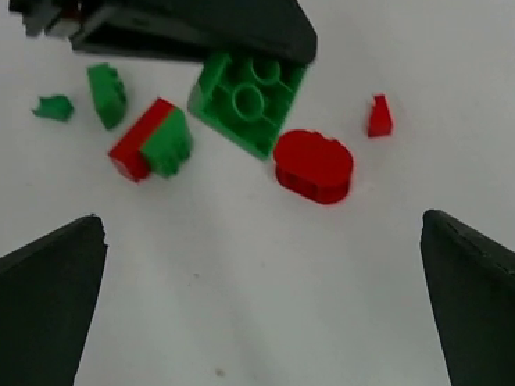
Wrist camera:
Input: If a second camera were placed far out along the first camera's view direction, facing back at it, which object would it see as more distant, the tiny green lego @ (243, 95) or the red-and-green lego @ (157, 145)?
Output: the tiny green lego
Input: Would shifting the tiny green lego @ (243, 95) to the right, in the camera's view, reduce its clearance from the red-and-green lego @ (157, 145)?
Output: no
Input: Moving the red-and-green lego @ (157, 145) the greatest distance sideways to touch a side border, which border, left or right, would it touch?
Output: right
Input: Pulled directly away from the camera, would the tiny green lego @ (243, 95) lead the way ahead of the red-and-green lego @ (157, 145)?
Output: no
